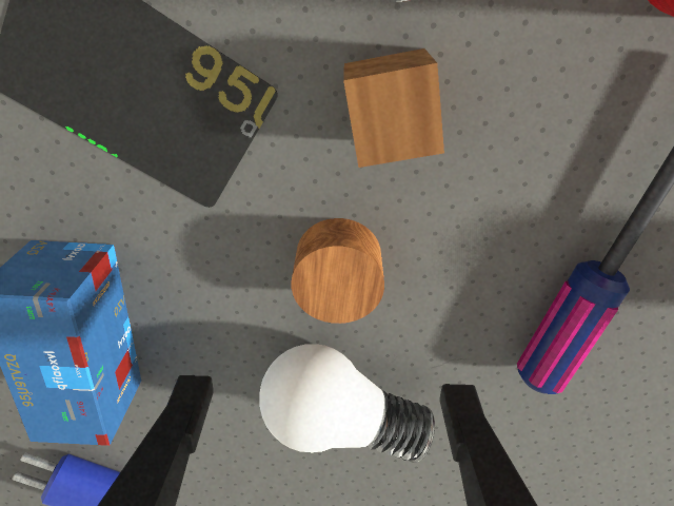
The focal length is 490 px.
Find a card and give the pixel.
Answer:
(135, 88)

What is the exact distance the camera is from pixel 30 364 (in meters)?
0.185

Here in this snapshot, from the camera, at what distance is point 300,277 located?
0.183 m

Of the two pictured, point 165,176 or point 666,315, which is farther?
point 666,315

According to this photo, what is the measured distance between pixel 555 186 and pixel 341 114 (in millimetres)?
85

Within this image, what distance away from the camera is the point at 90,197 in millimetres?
192

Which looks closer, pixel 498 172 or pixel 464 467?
pixel 464 467

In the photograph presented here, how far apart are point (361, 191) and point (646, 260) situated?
12.1 cm

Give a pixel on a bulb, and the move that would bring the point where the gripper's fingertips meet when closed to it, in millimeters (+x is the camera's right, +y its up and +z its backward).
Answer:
(339, 407), offset (4, -19, -42)

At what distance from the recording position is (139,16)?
0.520 ft

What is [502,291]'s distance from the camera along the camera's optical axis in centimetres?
21.1

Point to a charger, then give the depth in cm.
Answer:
(70, 481), 25.9 cm

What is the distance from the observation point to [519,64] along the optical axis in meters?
0.165

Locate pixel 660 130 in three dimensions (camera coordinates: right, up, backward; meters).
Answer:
(0.114, 0.043, -0.175)

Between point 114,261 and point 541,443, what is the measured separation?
0.750 feet

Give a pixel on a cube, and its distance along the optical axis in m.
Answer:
(394,108), 0.146 m

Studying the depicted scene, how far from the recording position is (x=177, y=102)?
0.172 metres

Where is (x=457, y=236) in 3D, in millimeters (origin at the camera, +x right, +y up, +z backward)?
(48, 7, -198)

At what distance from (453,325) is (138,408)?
0.536ft

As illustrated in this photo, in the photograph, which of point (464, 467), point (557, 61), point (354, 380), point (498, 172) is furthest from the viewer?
point (354, 380)

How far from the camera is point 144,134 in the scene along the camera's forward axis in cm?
17.8

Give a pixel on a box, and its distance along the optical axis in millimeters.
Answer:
(66, 342), 179 millimeters

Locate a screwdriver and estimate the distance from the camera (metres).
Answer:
(588, 300), 0.189 metres
